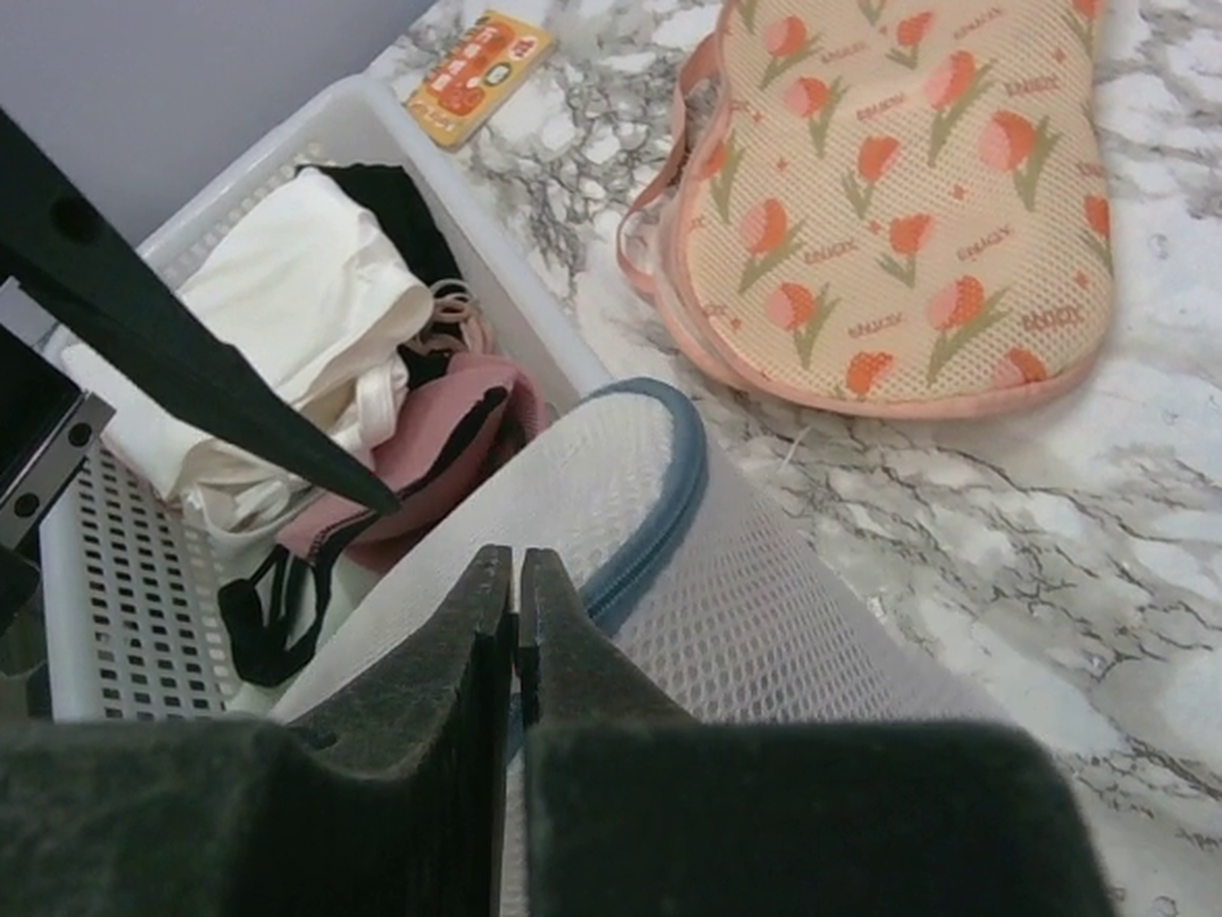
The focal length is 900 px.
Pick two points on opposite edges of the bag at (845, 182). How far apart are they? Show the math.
Physical size: about 21.7 cm
Endpoints: (650, 182), (1104, 182)
Apparent size = 1104 - 650 = 454 px
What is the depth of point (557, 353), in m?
0.327
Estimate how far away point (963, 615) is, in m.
0.319
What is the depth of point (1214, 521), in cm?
29.5
